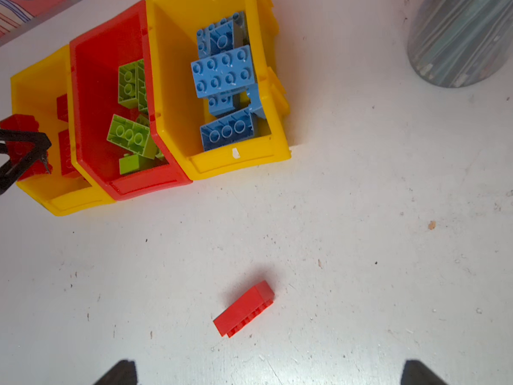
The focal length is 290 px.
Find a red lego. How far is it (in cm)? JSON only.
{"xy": [257, 297], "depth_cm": 29.5}
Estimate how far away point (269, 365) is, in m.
0.319
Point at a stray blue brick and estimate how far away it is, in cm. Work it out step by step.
Location: (231, 128)
Opposite edges: (202, 136), (253, 121)
Size in the image = sqrt((253 - 202)^2 + (136 - 121)^2) = 53 px
Physical size ≈ 6.2 cm
Depth = focal length * physical size / size in the image = 290 * 6.2 / 53 = 33.9 cm
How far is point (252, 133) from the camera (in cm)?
31.9
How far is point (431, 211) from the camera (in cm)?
26.4
